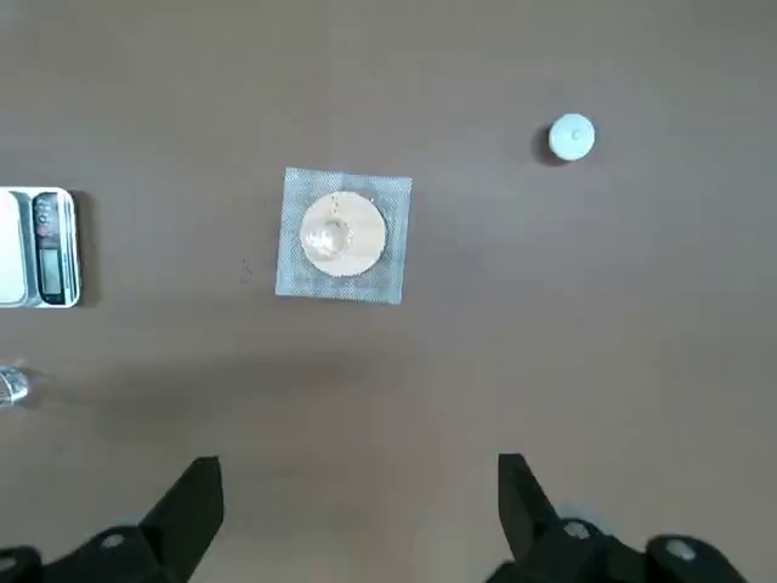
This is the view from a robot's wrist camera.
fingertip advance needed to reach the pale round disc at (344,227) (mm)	315
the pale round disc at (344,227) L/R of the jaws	left
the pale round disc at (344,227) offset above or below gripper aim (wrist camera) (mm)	83 up
